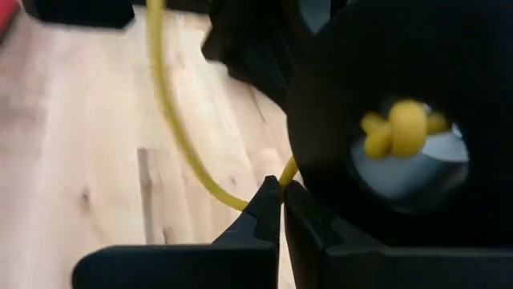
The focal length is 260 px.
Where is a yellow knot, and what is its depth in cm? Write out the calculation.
Location: (397, 135)
Opposite edges: (395, 104), (413, 155)
Apparent size = sqrt((413 - 395)^2 + (155 - 104)^2) = 54 px
Physical size: about 1.4 cm
Depth = focal length * physical size / apparent size = 260 * 1.4 / 54 = 6.7 cm
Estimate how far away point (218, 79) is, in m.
0.403
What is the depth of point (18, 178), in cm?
23.6
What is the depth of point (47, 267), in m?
0.205
